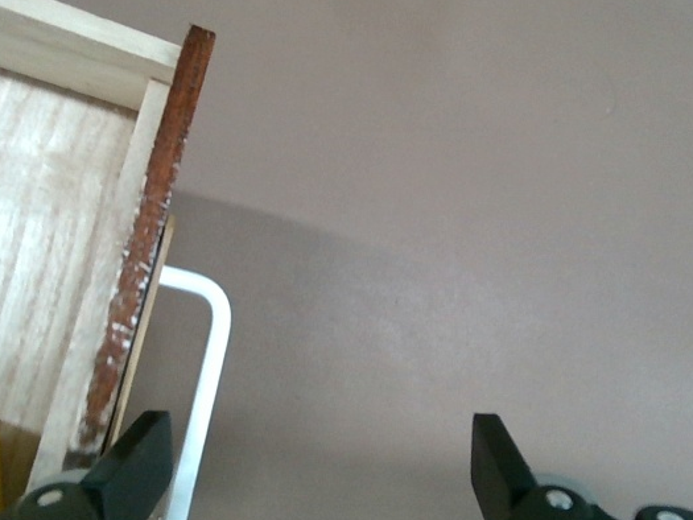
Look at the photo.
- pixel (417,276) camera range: 0.375 meters
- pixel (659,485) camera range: 0.407 meters
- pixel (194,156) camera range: 0.342 meters
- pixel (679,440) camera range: 0.419 meters
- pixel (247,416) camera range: 0.327 meters
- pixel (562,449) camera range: 0.387 meters
